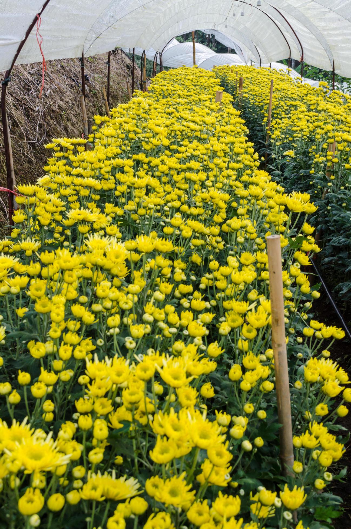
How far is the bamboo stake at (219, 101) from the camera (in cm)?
589.8
